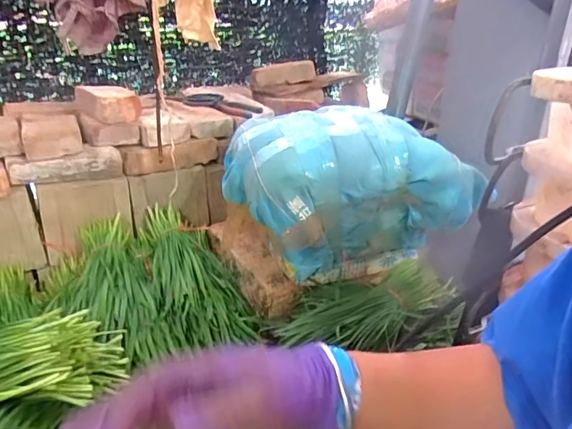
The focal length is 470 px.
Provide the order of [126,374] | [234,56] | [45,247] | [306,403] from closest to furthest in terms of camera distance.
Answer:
[306,403] < [126,374] < [45,247] < [234,56]

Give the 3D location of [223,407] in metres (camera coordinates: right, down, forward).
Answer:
(-0.033, 0.105, 0.259)

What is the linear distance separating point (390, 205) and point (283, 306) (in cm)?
30.7

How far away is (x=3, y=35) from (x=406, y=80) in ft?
3.79

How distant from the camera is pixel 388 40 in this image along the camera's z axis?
1816mm

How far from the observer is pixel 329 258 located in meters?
0.98

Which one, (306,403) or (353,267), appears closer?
(306,403)

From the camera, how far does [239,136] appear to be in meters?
1.02

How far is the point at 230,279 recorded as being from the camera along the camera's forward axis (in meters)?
1.11

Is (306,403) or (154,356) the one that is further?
(154,356)

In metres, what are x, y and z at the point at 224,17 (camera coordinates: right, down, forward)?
(-0.199, -0.643, 1.531)

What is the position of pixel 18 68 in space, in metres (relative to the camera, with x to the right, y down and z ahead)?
(-0.789, -0.431, 1.414)

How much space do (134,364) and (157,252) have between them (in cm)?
30.1

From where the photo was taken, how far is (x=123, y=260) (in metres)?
1.02

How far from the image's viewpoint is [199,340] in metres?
0.87

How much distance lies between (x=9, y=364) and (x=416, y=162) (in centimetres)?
76.6

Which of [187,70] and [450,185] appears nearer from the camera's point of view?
[450,185]

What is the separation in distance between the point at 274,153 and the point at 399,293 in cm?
36.2

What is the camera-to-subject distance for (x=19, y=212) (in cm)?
108.3

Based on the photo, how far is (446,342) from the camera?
90.2 centimetres

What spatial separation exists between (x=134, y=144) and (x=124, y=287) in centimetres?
41.2

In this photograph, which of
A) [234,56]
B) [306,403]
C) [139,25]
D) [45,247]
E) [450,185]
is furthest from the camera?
[234,56]

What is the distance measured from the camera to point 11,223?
1.08m
